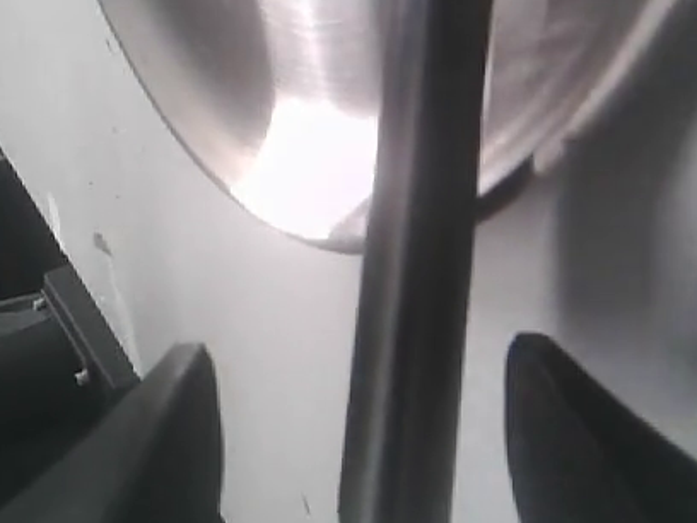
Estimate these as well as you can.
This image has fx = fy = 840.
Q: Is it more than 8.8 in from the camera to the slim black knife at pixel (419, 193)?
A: nope
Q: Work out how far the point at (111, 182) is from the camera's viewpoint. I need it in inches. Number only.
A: 14.7
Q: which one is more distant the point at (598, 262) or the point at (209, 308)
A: point at (209, 308)
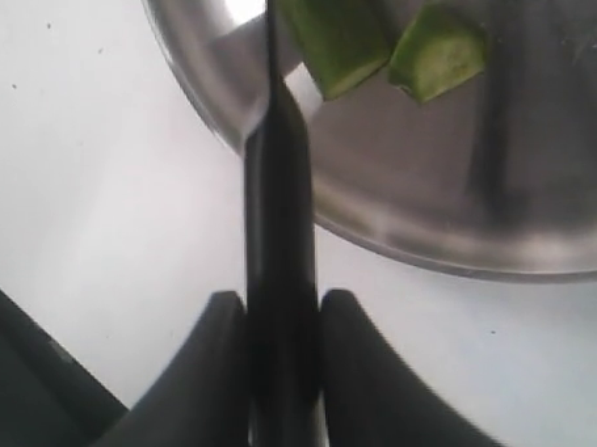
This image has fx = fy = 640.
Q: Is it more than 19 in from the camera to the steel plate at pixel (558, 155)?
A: nope
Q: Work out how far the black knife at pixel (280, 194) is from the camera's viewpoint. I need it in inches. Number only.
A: 4.4
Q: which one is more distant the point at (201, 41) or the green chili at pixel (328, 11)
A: point at (201, 41)
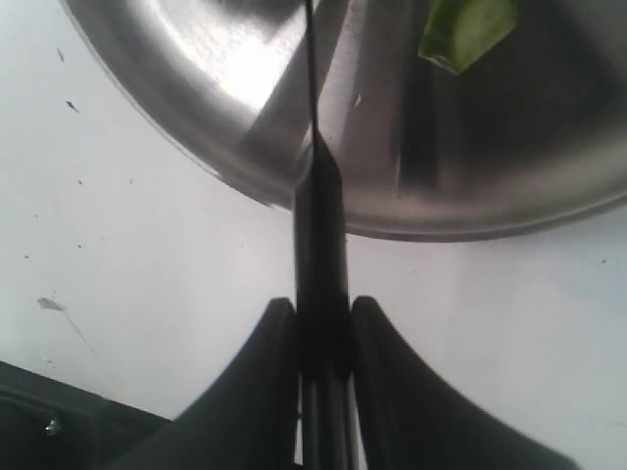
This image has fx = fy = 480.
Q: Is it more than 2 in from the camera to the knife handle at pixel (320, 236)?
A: yep
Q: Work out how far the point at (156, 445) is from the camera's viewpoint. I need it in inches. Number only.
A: 2.6
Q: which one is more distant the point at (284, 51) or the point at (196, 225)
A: point at (196, 225)
